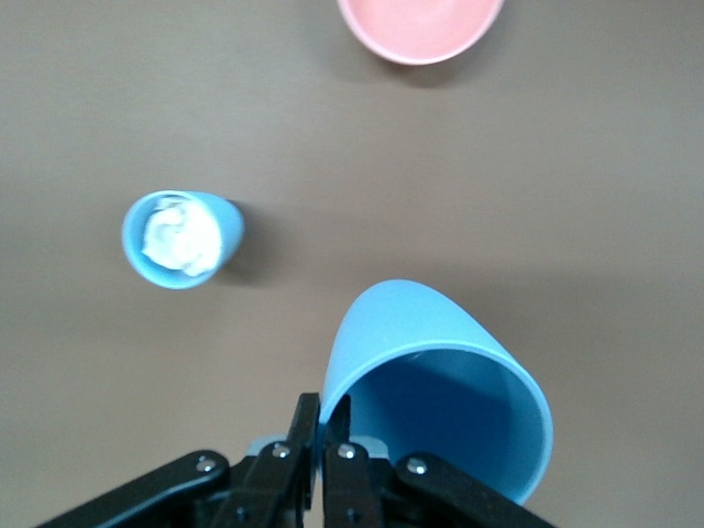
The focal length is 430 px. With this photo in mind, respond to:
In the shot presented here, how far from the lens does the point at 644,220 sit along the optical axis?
0.425 meters

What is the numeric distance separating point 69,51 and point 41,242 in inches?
7.61

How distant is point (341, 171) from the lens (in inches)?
16.56

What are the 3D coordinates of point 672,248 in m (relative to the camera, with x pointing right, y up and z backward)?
(0.324, 0.018, -0.430)

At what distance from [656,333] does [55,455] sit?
0.694 m

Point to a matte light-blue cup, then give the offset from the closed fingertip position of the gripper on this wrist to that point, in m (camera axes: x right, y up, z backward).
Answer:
[440, 386], offset (0.056, -0.004, -0.059)

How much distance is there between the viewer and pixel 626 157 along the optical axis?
0.412m

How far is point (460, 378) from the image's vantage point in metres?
0.214

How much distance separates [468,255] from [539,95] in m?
0.167

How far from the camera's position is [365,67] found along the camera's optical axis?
15.73 inches

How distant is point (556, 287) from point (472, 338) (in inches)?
13.85

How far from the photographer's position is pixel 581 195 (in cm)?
42.1

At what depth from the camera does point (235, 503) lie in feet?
0.296

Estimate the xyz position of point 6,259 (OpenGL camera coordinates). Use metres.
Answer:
(-0.370, 0.007, -0.447)

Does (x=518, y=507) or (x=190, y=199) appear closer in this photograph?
(x=518, y=507)

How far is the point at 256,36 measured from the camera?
39.5 centimetres

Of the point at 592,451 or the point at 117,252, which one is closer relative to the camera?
the point at 117,252

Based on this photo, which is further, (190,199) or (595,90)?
(595,90)
